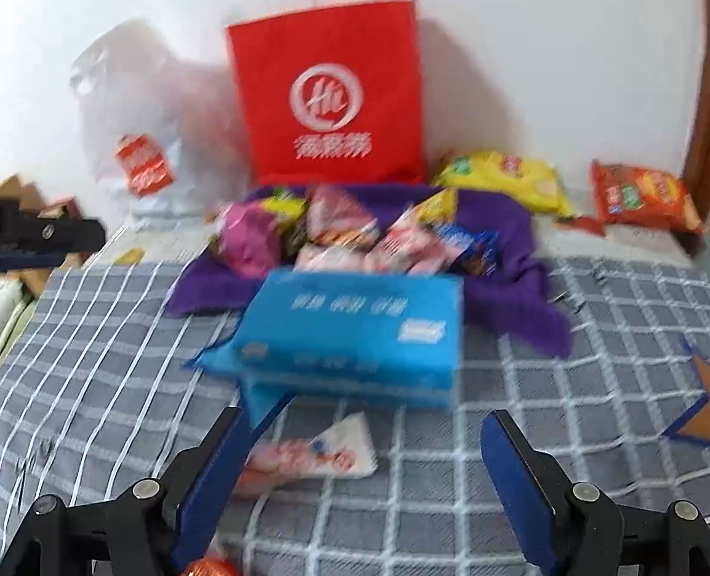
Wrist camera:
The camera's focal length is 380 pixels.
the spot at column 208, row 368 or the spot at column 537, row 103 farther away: The spot at column 537, row 103.
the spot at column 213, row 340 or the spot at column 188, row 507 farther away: The spot at column 213, row 340.
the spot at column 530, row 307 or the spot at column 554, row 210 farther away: The spot at column 554, row 210.
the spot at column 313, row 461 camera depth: 21.8 centimeters.
